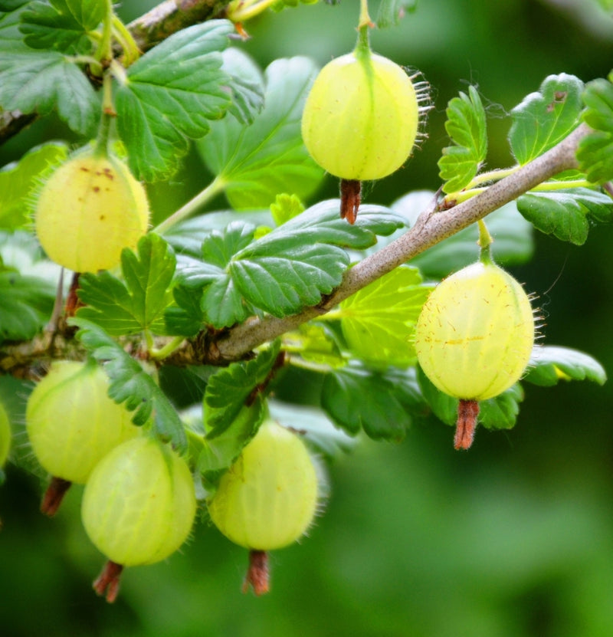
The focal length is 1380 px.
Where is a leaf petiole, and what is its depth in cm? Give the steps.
Position in the image: (192, 205)
Endpoints: (156, 232), (224, 180)
Size in pixels = sqrt((224 - 156)^2 + (232 - 180)^2) = 86 px
Actual size: about 1.6 cm
Depth = focal length * actual size / size in pixels = 1380 * 1.6 / 86 = 25.7 cm
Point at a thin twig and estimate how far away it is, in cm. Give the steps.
Position in the image: (411, 244)
Endpoints: (221, 357), (588, 130)
Size in pixels = sqrt((588 - 221)^2 + (357 - 130)^2) = 432 px
Actual size: about 6.2 cm
Depth = focal length * actual size / size in pixels = 1380 * 6.2 / 432 = 19.8 cm
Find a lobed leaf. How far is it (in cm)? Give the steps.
Position in the image: (280, 263)
Endpoints: (178, 301), (397, 217)
Size in pixels = sqrt((397 - 178)^2 + (301 - 217)^2) = 235 px
Actual size: about 3.6 cm
Depth = focal length * actual size / size in pixels = 1380 * 3.6 / 235 = 21.1 cm
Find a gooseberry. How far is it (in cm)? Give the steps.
Position in the image: (475, 336)
Endpoints: (457, 445), (489, 261)
Size in pixels = sqrt((489 - 457)^2 + (445 - 261)^2) = 187 px
Actual size: about 2.7 cm
Depth = focal length * actual size / size in pixels = 1380 * 2.7 / 187 = 19.9 cm
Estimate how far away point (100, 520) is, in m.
0.216
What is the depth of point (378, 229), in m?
0.217
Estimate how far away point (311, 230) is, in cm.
21.4
